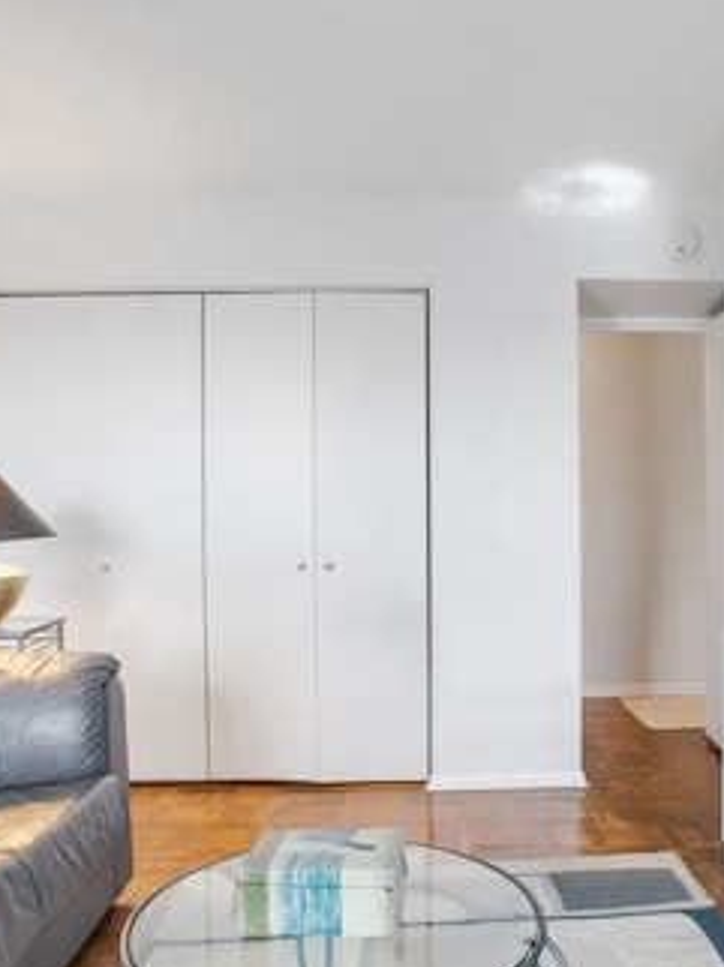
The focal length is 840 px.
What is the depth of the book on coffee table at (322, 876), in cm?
144.7
